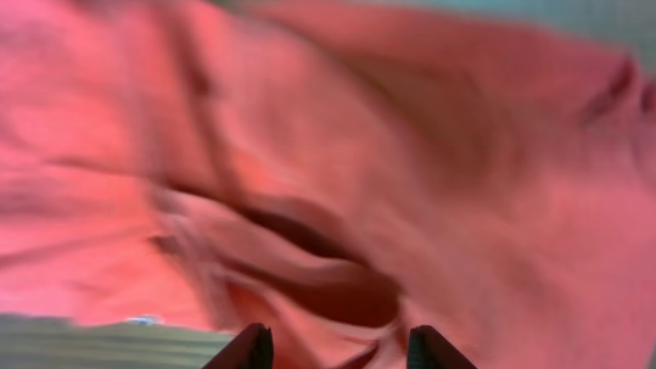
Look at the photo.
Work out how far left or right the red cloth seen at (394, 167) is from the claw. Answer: right: 1.0 inches
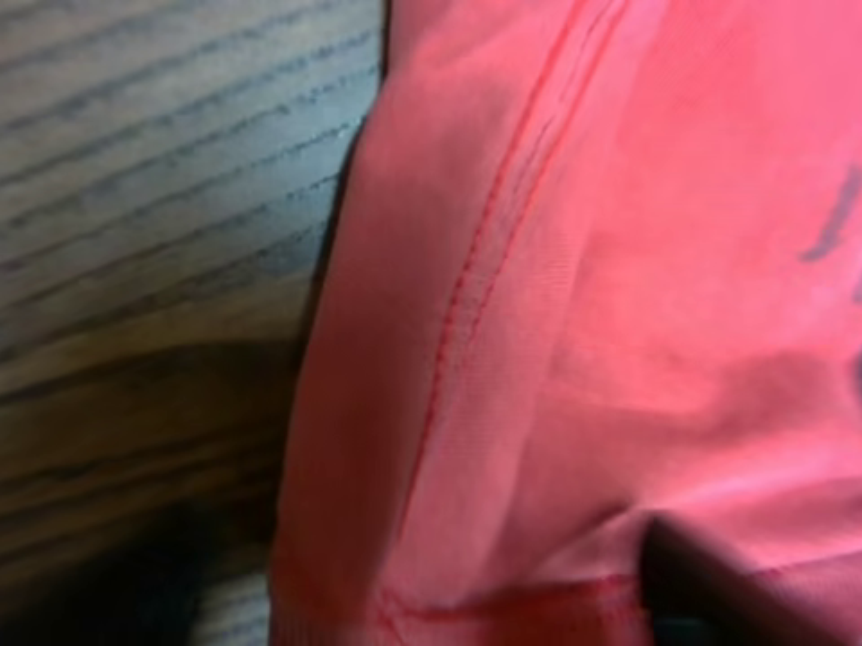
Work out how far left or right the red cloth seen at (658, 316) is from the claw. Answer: right: 1.8 inches
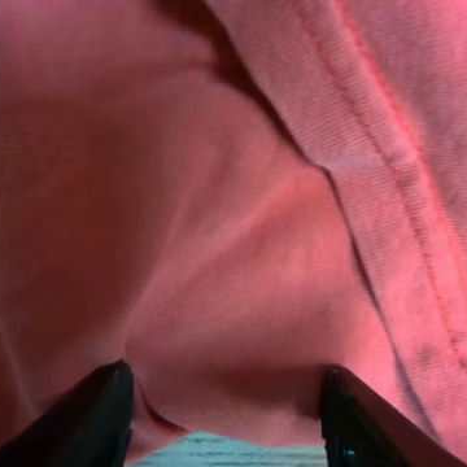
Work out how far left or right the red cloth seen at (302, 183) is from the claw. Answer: right: 0.7 inches
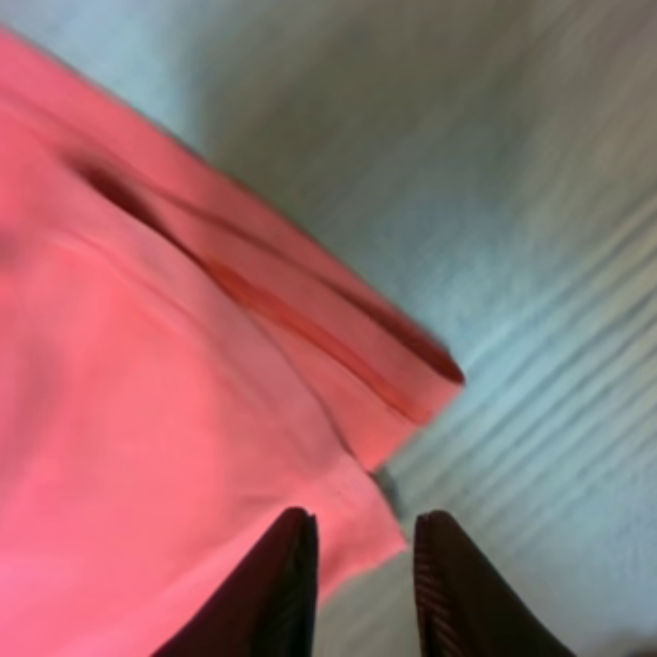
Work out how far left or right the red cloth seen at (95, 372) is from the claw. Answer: left: 3.1 inches
